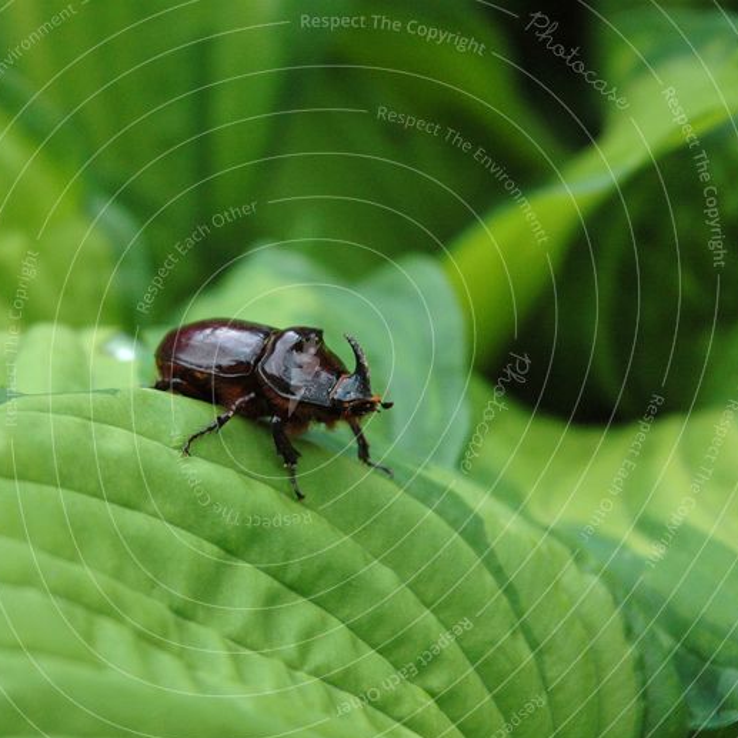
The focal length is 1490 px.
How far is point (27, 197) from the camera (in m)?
0.226
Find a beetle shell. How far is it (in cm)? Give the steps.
Location: (267, 380)
Opposite edges: (159, 349), (390, 406)
Apparent span = √((390 - 159)² + (406 - 349)²) = 238 px
True span ≈ 3.2 cm
Depth = focal length · true span / apparent span = 1490 · 3.2 / 238 = 20.0 cm
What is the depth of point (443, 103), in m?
0.248
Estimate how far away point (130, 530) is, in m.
0.173
